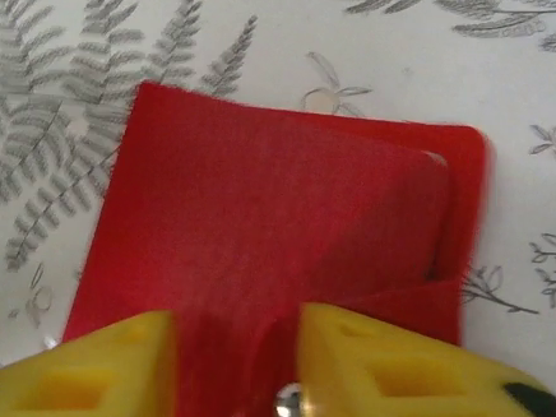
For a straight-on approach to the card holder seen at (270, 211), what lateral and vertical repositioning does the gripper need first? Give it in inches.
Translate 0.3 inches to the right and 0.6 inches up.

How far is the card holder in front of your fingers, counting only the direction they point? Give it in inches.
The card holder is 0.8 inches ahead.

